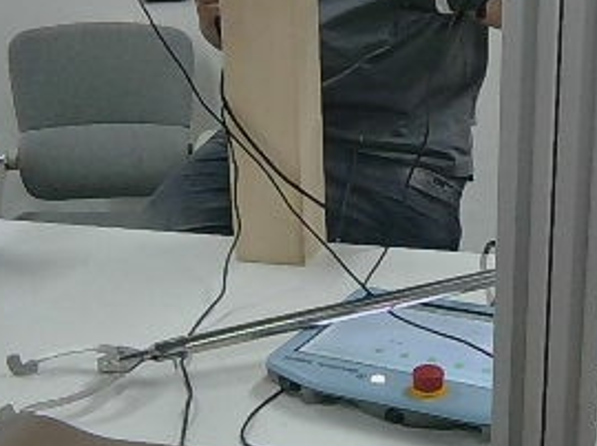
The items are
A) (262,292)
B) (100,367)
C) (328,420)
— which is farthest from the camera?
(262,292)

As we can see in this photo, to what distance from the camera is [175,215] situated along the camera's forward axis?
155.1cm

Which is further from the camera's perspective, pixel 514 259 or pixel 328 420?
pixel 328 420

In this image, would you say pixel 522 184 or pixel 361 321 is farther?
pixel 361 321

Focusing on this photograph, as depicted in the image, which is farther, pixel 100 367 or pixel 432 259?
pixel 432 259

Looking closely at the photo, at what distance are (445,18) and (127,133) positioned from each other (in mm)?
1196

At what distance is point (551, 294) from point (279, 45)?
2.441ft

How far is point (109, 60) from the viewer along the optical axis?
102.71 inches

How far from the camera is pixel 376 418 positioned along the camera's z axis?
0.926 metres

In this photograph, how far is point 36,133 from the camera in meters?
2.583

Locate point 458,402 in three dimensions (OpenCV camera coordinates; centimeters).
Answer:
(14.0, 15.8, 88.5)

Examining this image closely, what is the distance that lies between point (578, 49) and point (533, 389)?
0.197 metres

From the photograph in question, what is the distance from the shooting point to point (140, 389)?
101.4cm

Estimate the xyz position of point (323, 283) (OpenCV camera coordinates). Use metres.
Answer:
(0.031, 0.073, 1.241)

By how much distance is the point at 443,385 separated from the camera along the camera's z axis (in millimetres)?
914

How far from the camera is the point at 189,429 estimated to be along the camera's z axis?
3.064 feet

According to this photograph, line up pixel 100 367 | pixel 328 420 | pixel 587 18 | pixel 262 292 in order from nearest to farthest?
pixel 587 18 → pixel 328 420 → pixel 100 367 → pixel 262 292

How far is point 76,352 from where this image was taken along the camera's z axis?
1.079m

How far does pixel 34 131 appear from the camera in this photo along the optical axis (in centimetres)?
259.8

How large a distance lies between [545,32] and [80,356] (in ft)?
2.318

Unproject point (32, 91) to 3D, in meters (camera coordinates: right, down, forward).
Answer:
(-0.640, -0.320, 2.588)

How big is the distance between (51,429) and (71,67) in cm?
197.0
